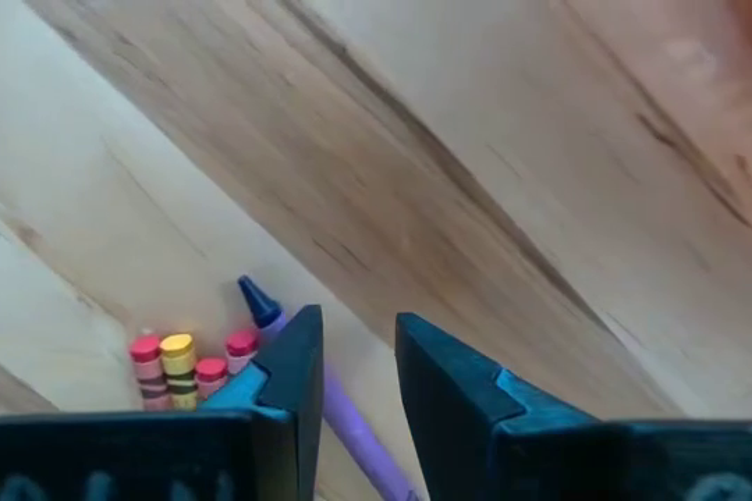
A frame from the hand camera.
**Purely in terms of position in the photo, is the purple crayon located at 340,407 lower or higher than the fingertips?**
Lower.

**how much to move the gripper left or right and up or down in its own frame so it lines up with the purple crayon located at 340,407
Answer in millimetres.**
7 millimetres left; 29 millimetres down.

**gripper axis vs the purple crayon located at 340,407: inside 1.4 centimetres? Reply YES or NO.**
NO.

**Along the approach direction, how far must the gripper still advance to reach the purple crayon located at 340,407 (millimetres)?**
6 millimetres forward.

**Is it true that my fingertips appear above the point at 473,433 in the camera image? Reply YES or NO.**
YES.

